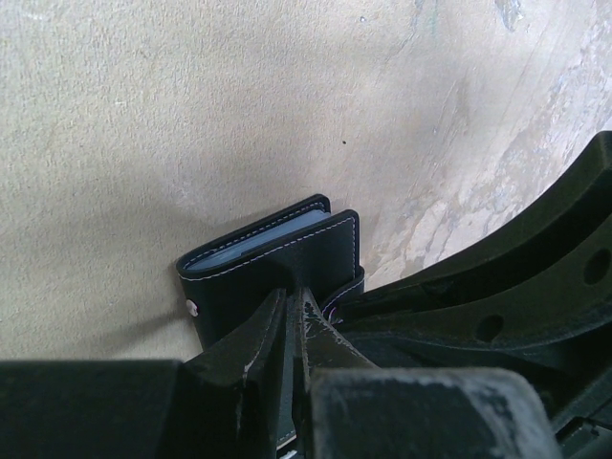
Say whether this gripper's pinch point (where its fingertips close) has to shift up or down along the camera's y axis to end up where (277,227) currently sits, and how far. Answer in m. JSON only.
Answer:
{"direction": "up", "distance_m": 0.027}

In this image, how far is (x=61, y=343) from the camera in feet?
0.389

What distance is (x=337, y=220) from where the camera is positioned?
0.159 metres

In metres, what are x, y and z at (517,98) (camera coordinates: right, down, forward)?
(0.143, -0.093, 0.255)

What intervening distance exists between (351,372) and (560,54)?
33.5cm

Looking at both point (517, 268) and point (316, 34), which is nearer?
point (517, 268)

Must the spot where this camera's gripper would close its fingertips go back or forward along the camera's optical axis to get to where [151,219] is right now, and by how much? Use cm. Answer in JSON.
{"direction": "back", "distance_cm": 2.4}

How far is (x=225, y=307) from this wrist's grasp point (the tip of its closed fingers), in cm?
2.6

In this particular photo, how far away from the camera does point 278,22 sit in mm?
129

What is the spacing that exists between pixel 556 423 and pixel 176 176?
0.131 metres

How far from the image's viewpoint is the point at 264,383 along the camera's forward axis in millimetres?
76

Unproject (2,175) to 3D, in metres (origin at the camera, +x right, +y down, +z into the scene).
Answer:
(-0.080, -0.015, 0.095)

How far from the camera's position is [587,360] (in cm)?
8.5

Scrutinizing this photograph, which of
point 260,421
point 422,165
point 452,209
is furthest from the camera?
point 452,209

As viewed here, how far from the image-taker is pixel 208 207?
13.6 centimetres

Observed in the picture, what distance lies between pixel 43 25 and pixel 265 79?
65 mm

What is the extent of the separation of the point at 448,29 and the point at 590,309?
0.539 ft

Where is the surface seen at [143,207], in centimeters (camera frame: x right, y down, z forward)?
(-5.4, -0.8, 12.1)

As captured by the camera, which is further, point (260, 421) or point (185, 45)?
point (185, 45)

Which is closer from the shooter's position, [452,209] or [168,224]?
[168,224]

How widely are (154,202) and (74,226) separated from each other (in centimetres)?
2.4

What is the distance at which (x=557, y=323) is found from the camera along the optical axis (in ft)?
0.257

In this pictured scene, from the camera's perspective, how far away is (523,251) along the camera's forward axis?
112 mm

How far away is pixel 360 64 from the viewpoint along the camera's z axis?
15.8 cm

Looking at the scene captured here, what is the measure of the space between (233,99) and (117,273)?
0.232 feet

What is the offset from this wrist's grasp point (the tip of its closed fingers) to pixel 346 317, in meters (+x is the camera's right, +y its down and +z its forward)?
(0.025, 0.014, 0.022)

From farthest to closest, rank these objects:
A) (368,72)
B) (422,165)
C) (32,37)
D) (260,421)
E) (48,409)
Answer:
(422,165) > (368,72) > (32,37) > (260,421) > (48,409)
